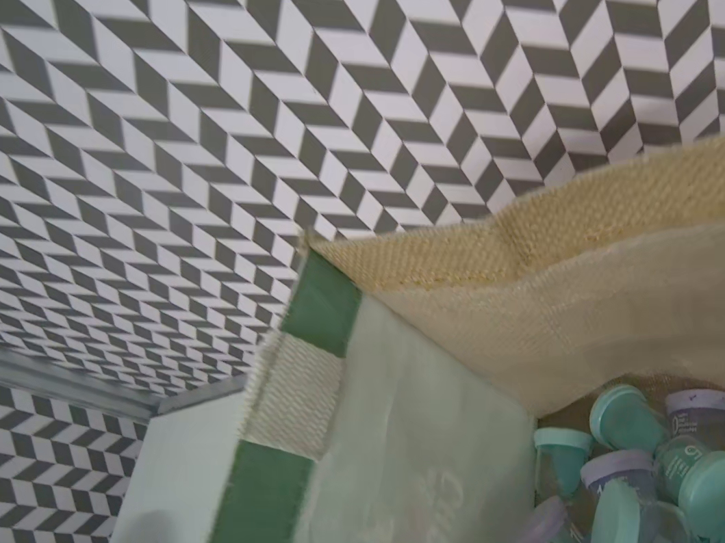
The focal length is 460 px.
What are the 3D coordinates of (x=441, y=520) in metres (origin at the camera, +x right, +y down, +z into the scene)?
(0.039, 0.113, 0.211)

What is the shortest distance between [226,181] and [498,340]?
0.735 feet

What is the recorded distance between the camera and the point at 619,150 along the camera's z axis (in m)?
0.279

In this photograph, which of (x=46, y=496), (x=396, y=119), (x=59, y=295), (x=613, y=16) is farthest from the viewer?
(x=46, y=496)

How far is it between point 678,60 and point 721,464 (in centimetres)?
20.3

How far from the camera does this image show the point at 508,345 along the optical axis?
222 millimetres

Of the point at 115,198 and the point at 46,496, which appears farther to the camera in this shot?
the point at 46,496

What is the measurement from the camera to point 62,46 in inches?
11.70

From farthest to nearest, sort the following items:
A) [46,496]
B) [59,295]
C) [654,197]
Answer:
[46,496], [59,295], [654,197]

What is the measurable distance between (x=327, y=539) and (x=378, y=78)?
0.218 m

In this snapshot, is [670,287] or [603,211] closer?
[603,211]

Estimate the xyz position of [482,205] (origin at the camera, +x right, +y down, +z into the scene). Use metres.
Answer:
(0.091, -0.045, 0.335)

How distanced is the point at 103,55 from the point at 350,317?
0.684ft

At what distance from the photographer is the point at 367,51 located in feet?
0.849

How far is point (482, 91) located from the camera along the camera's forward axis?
0.266 metres

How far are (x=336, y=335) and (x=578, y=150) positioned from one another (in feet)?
0.673

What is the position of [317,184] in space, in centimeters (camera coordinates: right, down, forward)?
(-2.7, -5.5, 34.2)

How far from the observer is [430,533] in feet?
0.665

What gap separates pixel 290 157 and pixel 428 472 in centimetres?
20.9

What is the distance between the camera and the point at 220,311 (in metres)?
0.507

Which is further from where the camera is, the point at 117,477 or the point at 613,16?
the point at 117,477

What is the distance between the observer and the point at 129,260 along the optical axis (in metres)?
0.456

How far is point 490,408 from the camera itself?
0.883 ft
